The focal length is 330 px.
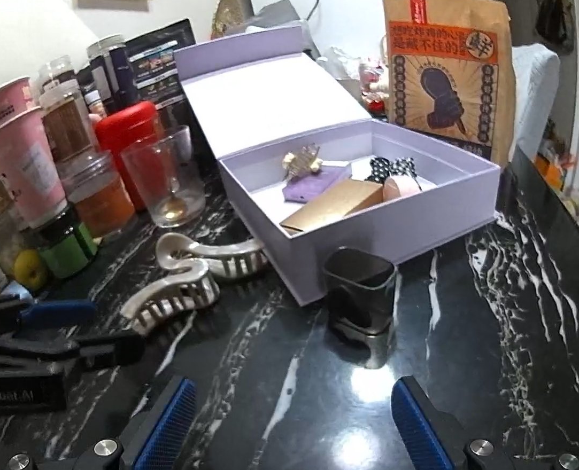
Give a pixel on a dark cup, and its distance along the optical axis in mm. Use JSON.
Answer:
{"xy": [362, 297], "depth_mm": 186}

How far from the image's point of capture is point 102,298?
11.79 inches

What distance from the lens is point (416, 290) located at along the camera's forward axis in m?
0.231

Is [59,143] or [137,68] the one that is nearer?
[59,143]

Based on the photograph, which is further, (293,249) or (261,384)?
(293,249)

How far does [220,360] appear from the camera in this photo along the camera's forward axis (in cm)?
20.9

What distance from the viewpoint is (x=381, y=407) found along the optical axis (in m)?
0.159

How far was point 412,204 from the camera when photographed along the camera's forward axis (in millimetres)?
238

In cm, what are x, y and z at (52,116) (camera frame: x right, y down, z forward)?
(-30.5, -17.1, 33.0)

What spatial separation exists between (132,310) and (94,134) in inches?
11.64

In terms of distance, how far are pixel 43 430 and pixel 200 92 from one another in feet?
1.555

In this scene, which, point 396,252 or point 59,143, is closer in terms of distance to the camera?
point 396,252

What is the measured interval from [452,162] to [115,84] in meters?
0.442

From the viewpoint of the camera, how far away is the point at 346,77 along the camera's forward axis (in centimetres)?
57.8

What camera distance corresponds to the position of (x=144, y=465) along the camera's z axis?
62 mm

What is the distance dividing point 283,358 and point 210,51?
1.618ft

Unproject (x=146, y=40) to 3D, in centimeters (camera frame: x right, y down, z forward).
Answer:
(-23.9, -34.4, 45.7)

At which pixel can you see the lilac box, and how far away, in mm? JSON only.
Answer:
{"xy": [407, 225], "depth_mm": 245}

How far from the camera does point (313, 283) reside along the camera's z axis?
0.764ft
